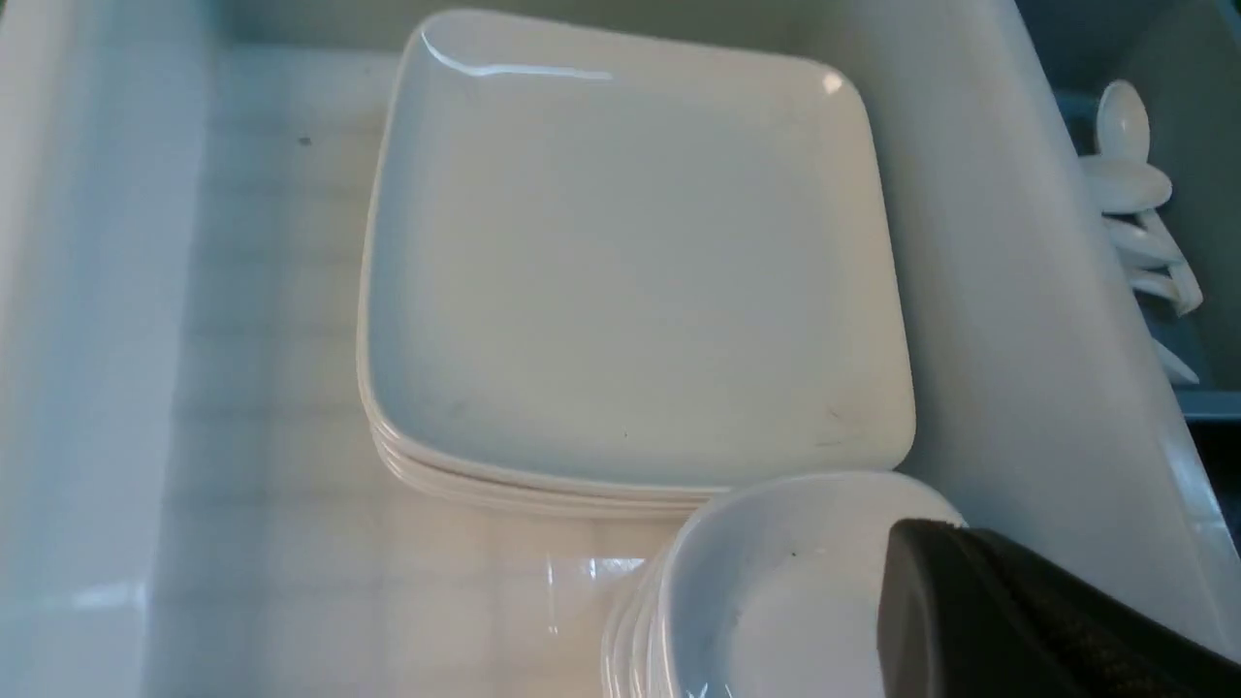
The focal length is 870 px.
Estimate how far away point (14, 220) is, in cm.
25.7
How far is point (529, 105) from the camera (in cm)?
42.1
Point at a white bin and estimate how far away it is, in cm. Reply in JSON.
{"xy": [1017, 292], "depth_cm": 37.0}
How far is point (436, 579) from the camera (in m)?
0.37
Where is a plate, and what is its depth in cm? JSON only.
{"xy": [630, 263], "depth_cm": 39.8}
